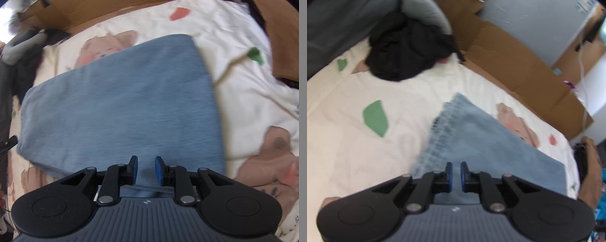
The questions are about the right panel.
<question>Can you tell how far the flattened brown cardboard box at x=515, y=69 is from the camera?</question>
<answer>0.583 m</answer>
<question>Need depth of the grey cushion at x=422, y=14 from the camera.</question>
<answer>0.333 m</answer>
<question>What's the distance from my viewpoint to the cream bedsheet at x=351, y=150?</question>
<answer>0.180 m</answer>
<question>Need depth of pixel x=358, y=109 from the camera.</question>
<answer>0.226 m</answer>
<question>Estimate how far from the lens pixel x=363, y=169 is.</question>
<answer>0.173 m</answer>
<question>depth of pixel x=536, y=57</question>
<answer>0.509 m</answer>
